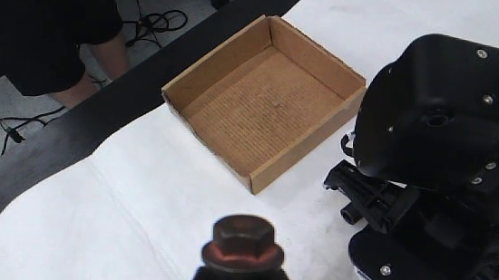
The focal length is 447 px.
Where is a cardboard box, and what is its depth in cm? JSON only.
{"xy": [264, 94], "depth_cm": 50.7}
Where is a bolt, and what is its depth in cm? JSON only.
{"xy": [241, 248], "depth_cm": 10.4}
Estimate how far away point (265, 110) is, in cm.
49.6
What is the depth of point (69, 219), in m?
0.465
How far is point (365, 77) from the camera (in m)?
0.498
